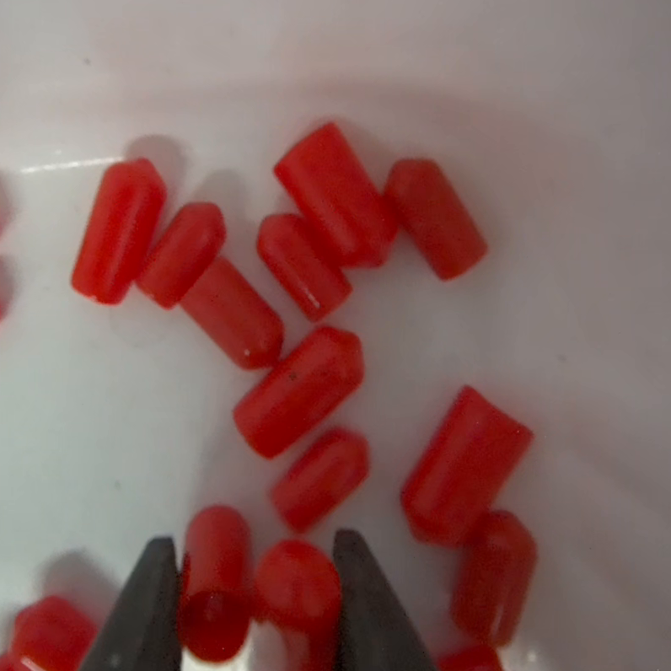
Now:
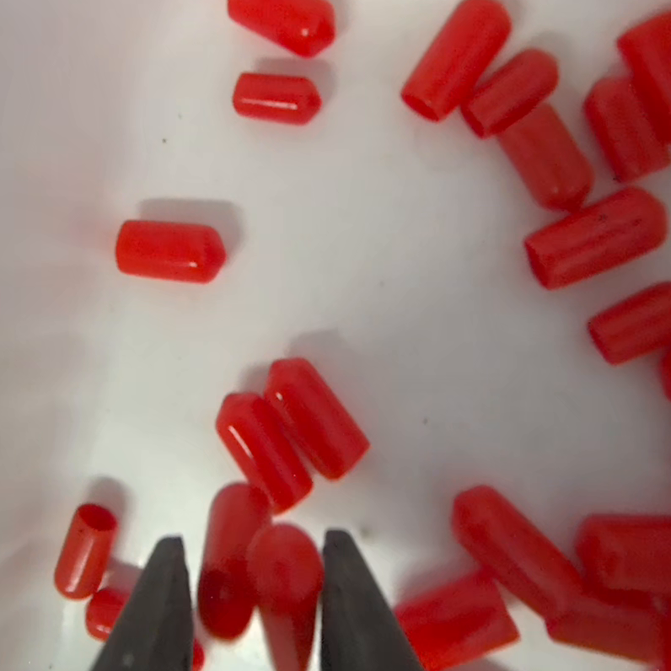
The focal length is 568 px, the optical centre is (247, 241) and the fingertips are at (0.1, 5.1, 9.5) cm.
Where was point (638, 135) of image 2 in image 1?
[312, 271]
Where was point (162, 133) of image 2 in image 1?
out of view
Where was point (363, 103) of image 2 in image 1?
[49, 293]
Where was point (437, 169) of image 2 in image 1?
[141, 345]
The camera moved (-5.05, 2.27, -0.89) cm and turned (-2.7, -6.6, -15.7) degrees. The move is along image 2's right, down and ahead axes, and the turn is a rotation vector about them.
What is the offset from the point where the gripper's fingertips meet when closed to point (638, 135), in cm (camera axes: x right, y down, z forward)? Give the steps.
In image 1: (312, 271)
Lens distortion: small
Corrected for the turn = (312, 271) rotated by (2.7, 6.6, 15.7) degrees = (371, 271)
Parallax in x = 371 - 638 = -267 px
Pixels from centre = 371 - 247 = 124 px
Depth = (focal length * move right - pixels from centre * move ahead) / parallax = (568 * (-5.05) - 124 * (-0.89)) / (-267) = (-2868.4 - (-110.36)) / (-267) = -2758.04 / (-267) = 10.3 cm
Right of the camera = (x - centre x) * depth / focal length = (638 - 247) * 10.3 / 568 = 7.1 cm
Down from the camera = (y - centre y) * depth / focal length = (135 - 241) * 10.3 / 568 = -1.9 cm
From the fingertips = (right, down, depth) - fingertips = (7.1, -1.9, 10.3) - (0.1, 5.1, 9.5) = (7.0, -7.0, 0.8) cm
Between the fingers? no
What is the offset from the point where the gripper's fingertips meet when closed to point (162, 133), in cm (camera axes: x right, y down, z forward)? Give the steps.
In image 1: out of view, so can't triangulate
Depth: about 13.3 cm
Right of the camera = (x - centre x) * depth / focal length = (162 - 247) * 13.3 / 568 = -2.0 cm
Down from the camera = (y - centre y) * depth / focal length = (133 - 241) * 13.3 / 568 = -2.5 cm
From the fingertips = (right, down, depth) - fingertips = (-2.0, -2.5, 13.3) - (0.1, 5.1, 9.5) = (-2.1, -7.6, 3.8) cm
Between the fingers? no
